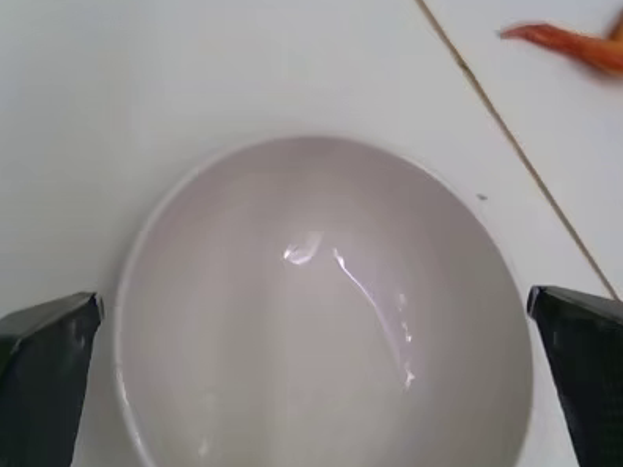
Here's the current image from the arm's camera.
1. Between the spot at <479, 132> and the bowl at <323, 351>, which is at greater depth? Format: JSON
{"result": "spot at <479, 132>"}
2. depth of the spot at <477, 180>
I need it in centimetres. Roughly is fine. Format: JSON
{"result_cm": 27}
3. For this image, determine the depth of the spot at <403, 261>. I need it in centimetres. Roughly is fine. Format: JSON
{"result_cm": 24}
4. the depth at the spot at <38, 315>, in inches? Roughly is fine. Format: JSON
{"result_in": 3}
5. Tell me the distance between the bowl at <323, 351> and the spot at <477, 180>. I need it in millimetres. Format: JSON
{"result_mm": 108}
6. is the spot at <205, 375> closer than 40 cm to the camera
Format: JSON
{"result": true}
